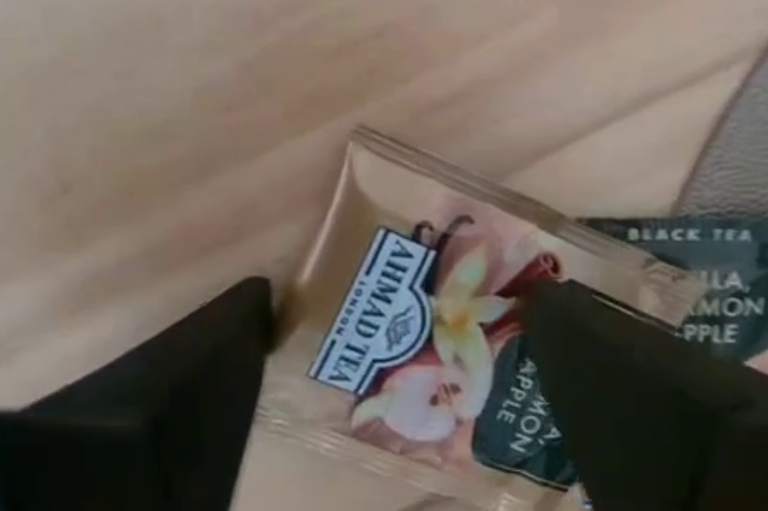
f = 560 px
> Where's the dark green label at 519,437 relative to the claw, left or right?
Right.
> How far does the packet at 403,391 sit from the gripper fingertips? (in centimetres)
Close to 1.7 cm.
